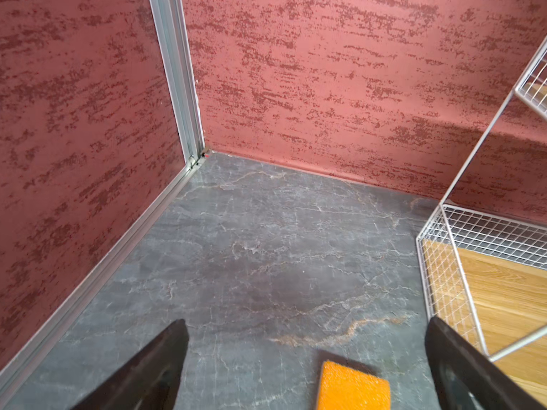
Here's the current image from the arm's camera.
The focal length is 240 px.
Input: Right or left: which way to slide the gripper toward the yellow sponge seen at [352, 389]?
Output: Right.
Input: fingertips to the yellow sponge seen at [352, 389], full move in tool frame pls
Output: 47 mm to the right, then 173 mm down, then 67 mm forward.
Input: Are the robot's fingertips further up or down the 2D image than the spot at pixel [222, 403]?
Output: Up.
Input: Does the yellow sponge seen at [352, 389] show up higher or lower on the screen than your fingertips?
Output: Lower.
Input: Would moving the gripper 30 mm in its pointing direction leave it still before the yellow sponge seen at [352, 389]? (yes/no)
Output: Yes.
